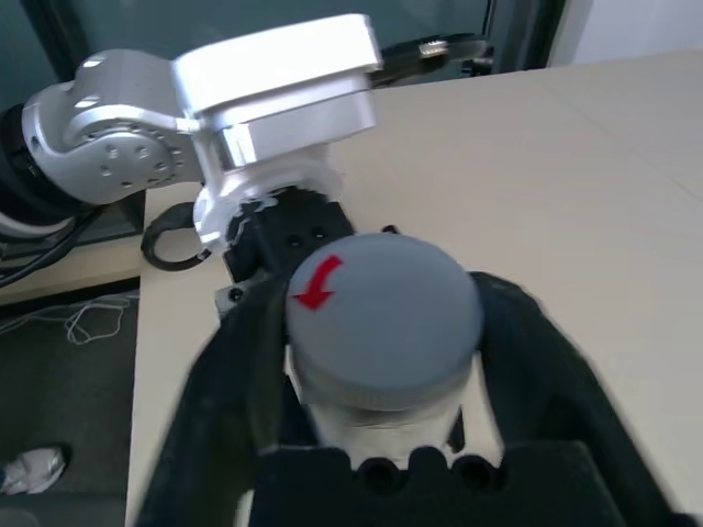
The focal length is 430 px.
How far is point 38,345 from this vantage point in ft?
3.758

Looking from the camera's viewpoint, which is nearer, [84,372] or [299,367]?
[299,367]

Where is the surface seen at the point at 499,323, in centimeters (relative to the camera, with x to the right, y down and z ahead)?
(3.6, 1.4, 10.1)

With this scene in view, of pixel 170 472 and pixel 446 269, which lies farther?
pixel 446 269

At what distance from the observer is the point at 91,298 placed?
4.116ft

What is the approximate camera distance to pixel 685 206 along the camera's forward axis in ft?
1.541

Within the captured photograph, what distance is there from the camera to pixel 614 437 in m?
0.071

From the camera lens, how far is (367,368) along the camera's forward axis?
99mm

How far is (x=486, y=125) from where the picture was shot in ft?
2.062

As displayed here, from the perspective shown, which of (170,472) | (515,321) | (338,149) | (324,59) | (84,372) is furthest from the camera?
(84,372)

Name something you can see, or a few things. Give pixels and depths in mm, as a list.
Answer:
- round cap (386, 306): 109 mm

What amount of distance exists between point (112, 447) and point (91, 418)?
0.319 ft

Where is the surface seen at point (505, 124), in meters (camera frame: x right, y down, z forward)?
(0.235, -0.203, 0.629)

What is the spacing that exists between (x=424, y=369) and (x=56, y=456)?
1106 millimetres

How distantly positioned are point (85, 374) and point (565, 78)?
1247 millimetres

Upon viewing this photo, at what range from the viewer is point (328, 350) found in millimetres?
102

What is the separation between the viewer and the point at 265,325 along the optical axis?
3.83 inches
